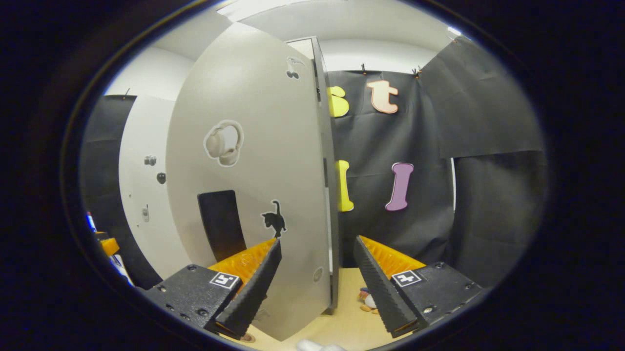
[request] In this picture, how far from the camera is the spot at pixel (x=379, y=209)?
[reply] 77.9 centimeters
[request] What is the distance between the camera and the spot at pixel (x=351, y=131)?
[reply] 80.3 centimeters
[request] Any idea how far the spot at pixel (x=370, y=90) is from the spot at pixel (x=382, y=158)?
[reply] 48.6 centimeters
[request] Tell me the distance from the camera to the spot at pixel (x=382, y=158).
[reply] 76.4 centimeters
[request] Give me the range from the camera to the spot at pixel (x=387, y=262).
[reply] 9.1 centimeters
[request] What's the distance from my viewpoint to the spot at pixel (x=370, y=90)?
[reply] 75.6 centimeters
